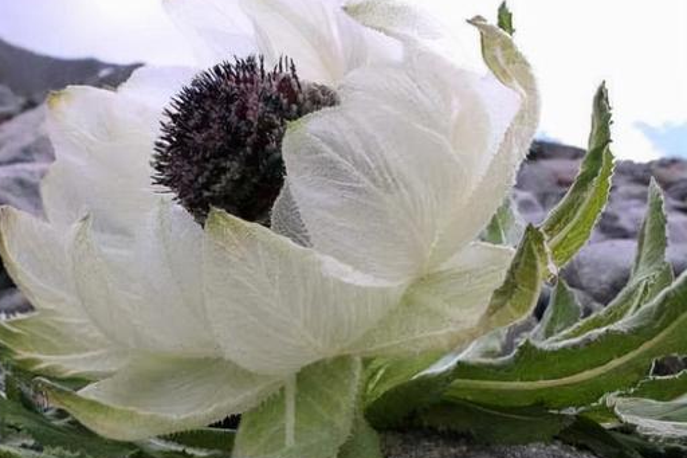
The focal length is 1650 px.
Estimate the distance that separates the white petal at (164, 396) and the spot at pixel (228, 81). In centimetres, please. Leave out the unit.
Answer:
9
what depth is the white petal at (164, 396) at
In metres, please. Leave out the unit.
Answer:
0.41
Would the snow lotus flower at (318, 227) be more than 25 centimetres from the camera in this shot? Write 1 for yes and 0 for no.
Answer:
1
